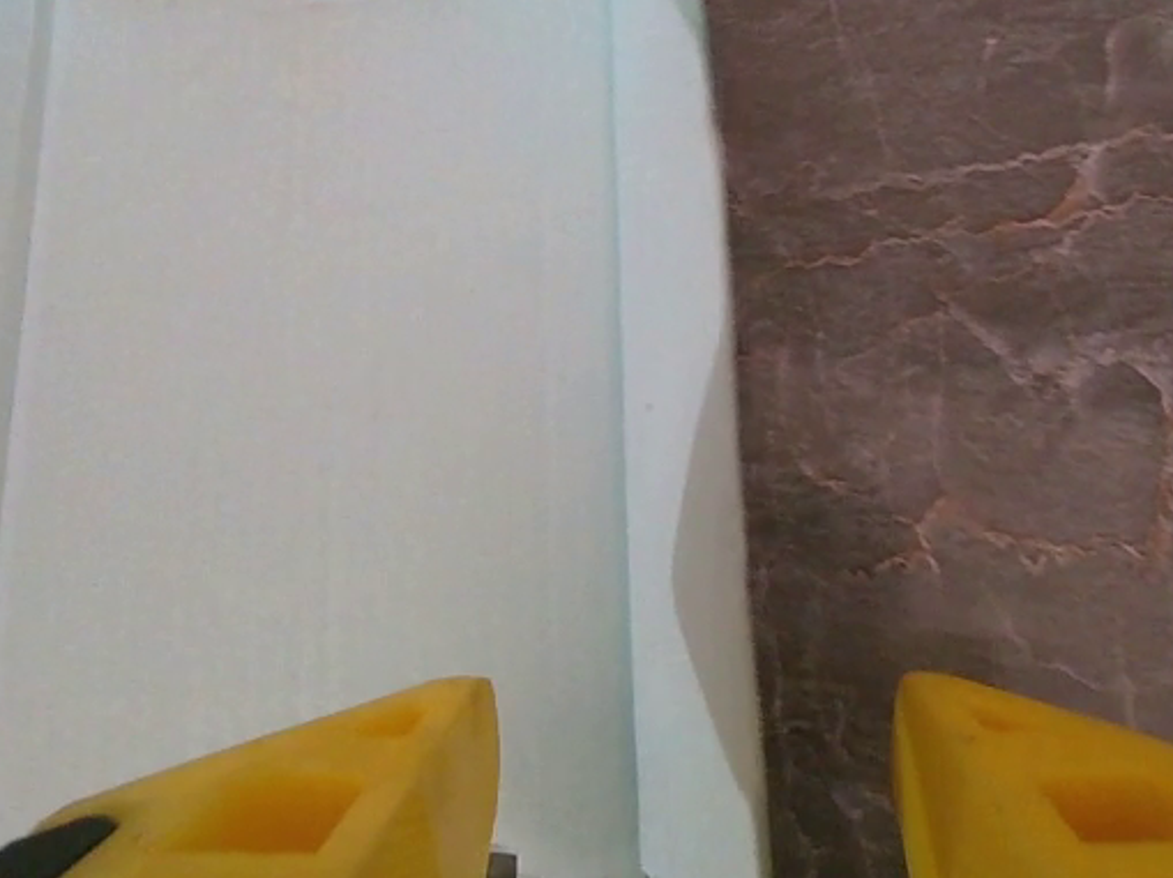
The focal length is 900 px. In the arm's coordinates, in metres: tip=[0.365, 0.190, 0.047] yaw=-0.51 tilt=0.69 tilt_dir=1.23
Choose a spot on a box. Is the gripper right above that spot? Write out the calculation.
Box: pixel (342, 339)
Going straight down, the gripper lands at: (724, 683)
Error right in the image ≈ -0.059 m
Error up in the image ≈ 0.051 m
Image right, in the arm's axes = (cos(yaw), sin(yaw)) = (cos(-0.51), sin(-0.51)) = (0.873, -0.488)
Image up, in the arm's axes = (-sin(yaw), cos(yaw)) = (0.488, 0.873)
Move = error right × image right + error up × image up = -0.059 × (0.873, -0.488) + 0.051 × (0.488, 0.873) = (-0.027, 0.073) m
Goal = tip + move = (0.365, 0.190) + (-0.027, 0.073) = (0.338, 0.263) m
Distance to move = √((-0.027)² + 0.073²) = 0.078 m
Lined up (within 0.02 m)? 0.078 ≥ 0.02, so no
